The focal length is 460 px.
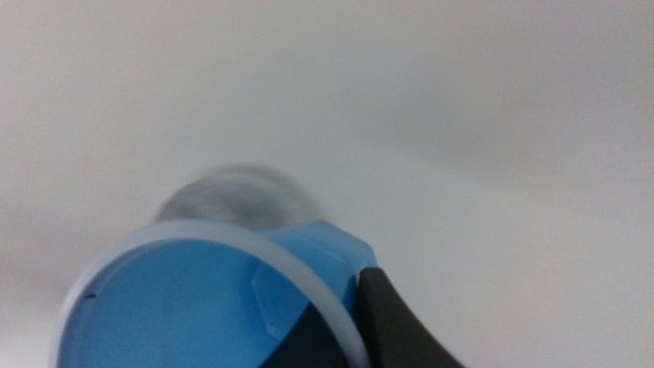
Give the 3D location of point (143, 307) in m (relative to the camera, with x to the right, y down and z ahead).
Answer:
(-0.061, 0.042, 0.161)

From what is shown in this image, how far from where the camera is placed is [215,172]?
23.5cm

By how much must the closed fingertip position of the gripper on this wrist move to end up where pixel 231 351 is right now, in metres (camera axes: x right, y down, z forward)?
(-0.039, 0.026, 0.045)

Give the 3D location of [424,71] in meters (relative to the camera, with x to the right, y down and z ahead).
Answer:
(0.050, -0.055, 0.221)

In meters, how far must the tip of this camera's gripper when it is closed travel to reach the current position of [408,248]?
0.12

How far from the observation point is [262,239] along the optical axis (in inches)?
7.29

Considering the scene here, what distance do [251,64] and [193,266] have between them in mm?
109

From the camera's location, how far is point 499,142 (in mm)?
220

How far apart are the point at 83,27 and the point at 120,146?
2.51 inches

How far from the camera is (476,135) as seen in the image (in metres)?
0.22

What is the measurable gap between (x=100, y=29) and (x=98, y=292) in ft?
0.45

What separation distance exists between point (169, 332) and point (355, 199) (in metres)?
0.11

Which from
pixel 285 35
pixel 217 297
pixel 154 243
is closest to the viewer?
pixel 217 297

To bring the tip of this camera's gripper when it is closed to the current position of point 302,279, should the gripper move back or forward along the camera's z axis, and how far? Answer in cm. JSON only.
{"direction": "forward", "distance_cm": 2.3}

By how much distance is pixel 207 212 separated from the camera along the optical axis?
23.6 cm

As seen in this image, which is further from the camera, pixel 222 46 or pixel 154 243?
pixel 222 46

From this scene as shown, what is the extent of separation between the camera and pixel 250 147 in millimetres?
233

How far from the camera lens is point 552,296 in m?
0.22

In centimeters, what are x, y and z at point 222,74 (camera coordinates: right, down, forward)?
(-4.9, -5.6, 23.2)

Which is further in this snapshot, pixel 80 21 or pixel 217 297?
pixel 80 21

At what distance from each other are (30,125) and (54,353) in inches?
4.81

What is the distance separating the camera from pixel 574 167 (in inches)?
8.55

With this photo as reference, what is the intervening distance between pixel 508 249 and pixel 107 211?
0.20 meters

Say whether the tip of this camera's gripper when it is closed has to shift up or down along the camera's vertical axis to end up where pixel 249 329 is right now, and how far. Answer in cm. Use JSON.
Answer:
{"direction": "down", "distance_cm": 2.0}

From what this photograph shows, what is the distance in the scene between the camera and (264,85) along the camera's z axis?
231 millimetres

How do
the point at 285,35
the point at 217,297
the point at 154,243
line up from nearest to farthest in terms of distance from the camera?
the point at 217,297, the point at 154,243, the point at 285,35
